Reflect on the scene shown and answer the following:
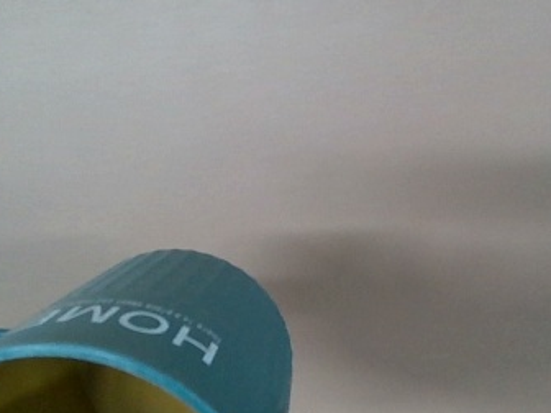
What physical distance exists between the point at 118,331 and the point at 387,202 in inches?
8.12

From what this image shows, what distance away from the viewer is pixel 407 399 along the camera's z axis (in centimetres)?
34.0

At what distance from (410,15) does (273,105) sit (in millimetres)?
79

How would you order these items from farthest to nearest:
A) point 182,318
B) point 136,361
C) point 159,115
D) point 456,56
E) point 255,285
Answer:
point 159,115 → point 456,56 → point 255,285 → point 182,318 → point 136,361

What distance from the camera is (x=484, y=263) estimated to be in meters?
0.318

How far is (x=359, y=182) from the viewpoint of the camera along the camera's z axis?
0.319 metres

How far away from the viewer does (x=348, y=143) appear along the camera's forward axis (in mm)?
316

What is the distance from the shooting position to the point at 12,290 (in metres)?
0.362

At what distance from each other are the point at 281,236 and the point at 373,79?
9.2 centimetres

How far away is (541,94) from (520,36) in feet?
0.095

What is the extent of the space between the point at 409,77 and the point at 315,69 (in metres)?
0.045

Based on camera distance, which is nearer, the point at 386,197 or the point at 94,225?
the point at 386,197

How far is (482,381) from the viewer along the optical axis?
331mm

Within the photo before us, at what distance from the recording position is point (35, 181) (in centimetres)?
34.6

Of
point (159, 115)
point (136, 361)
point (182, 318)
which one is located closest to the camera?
point (136, 361)

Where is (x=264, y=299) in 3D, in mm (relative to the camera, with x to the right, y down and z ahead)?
(-3, 28, 195)

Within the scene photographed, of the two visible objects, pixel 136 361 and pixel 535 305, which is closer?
pixel 136 361

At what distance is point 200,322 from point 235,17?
198 mm

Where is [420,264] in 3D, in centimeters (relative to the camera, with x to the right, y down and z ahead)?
(7.5, 3.0, 32.3)

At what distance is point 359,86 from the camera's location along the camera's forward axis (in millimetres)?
309

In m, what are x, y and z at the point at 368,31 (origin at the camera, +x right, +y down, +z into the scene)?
(0.045, -0.083, 0.303)

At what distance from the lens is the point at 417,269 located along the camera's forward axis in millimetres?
324
